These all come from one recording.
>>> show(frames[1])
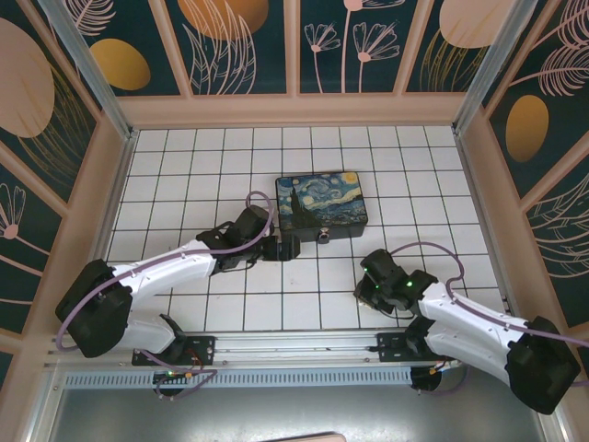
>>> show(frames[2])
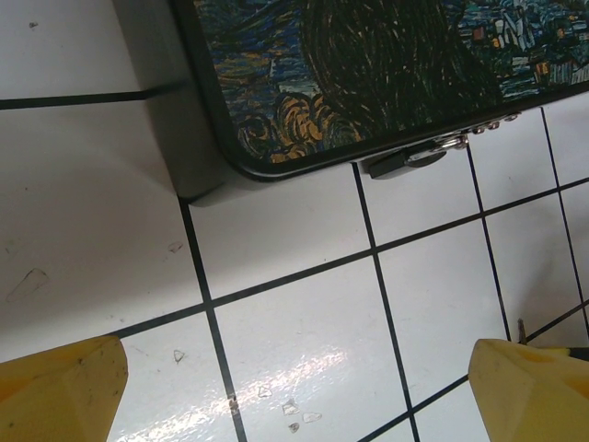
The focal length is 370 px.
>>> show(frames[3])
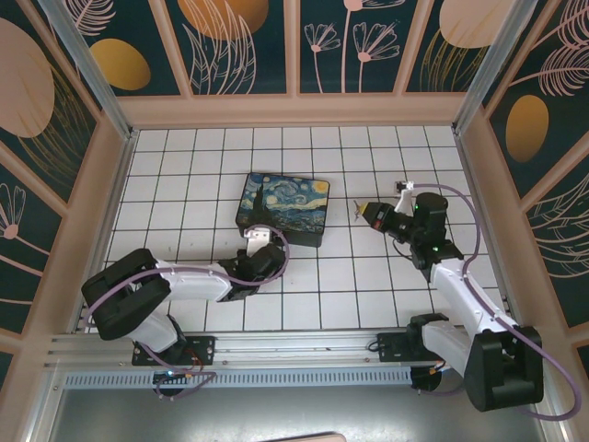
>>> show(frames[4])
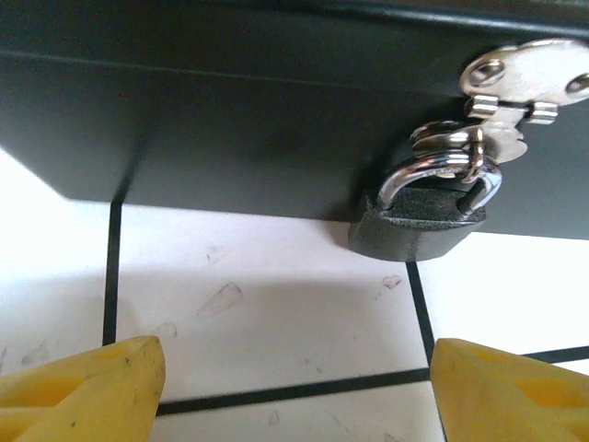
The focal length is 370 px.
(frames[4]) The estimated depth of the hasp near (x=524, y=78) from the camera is 5.7 cm.
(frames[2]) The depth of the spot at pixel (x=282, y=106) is 9.7 cm.
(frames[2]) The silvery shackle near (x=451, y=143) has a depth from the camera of 16.7 cm.
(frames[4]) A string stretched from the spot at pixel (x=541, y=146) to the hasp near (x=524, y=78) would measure 2.8 cm.
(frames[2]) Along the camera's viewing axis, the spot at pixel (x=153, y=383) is 15.7 cm out.
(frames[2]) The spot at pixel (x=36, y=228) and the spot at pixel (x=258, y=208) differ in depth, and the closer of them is the spot at pixel (x=36, y=228).
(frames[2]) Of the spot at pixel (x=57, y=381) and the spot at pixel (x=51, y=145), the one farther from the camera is the spot at pixel (x=51, y=145).
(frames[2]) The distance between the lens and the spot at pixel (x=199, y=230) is 17.0 cm.
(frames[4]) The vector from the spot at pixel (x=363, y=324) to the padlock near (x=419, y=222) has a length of 4.1 cm.
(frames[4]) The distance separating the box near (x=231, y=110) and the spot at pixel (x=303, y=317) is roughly 7.1 cm.
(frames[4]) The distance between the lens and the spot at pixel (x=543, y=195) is 10.1 cm.
